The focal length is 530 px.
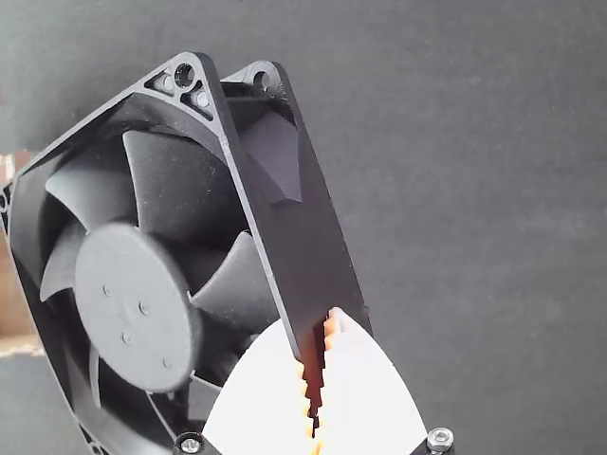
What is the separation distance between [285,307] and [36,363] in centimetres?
37.6

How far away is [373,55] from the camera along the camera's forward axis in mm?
301

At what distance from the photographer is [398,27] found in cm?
29.4

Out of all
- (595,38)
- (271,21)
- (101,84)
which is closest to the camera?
(595,38)

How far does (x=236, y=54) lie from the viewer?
324 mm

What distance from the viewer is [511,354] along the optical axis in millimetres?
292

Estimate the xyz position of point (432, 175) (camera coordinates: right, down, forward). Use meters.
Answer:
(0.071, -0.037, 0.298)

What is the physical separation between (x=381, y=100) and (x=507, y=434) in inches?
8.95

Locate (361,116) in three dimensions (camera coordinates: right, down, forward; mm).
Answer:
(31, -74, 306)

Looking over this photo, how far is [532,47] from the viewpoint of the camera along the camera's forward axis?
273 millimetres

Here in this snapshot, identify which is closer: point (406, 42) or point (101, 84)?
point (406, 42)

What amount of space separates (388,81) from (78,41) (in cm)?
25.4

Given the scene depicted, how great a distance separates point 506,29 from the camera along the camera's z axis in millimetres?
276

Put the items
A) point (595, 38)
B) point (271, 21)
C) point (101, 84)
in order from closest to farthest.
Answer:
point (595, 38)
point (271, 21)
point (101, 84)

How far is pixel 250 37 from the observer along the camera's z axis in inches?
12.59

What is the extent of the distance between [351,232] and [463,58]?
128 millimetres

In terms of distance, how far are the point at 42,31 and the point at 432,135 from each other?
344 millimetres

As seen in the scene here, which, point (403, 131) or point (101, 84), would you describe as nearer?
point (403, 131)

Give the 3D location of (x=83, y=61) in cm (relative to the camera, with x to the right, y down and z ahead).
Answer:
(-18.1, -14.2, 35.8)

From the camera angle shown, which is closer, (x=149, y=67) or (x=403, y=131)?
(x=403, y=131)

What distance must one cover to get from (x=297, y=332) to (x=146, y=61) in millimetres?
286

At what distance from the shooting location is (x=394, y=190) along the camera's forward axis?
30.5 cm

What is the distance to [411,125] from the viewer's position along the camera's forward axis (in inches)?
11.76
